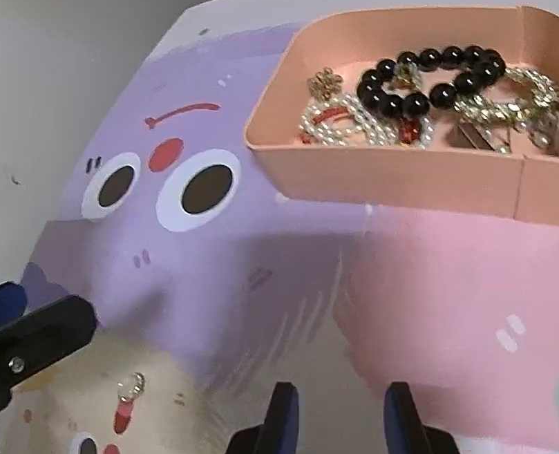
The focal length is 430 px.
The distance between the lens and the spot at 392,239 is 20.5 centimetres.
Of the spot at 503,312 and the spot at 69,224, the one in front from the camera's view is the spot at 503,312.
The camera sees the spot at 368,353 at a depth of 17.9 centimetres.
